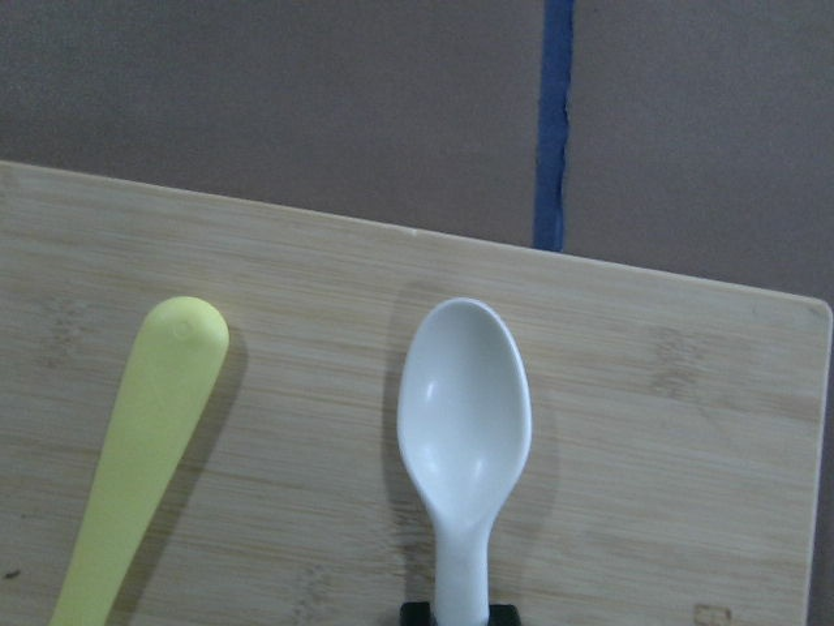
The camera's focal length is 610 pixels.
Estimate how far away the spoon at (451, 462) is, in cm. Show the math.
Real size ≈ 3.0 cm
Opposite edges: (404, 462), (524, 462)
Size in the image = 524 - 404 = 120 px
Depth = focal length · real size / size in the image = 610 · 3.0 / 120 = 15.2 cm
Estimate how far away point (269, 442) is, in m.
0.161
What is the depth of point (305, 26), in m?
0.189
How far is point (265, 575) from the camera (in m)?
0.158
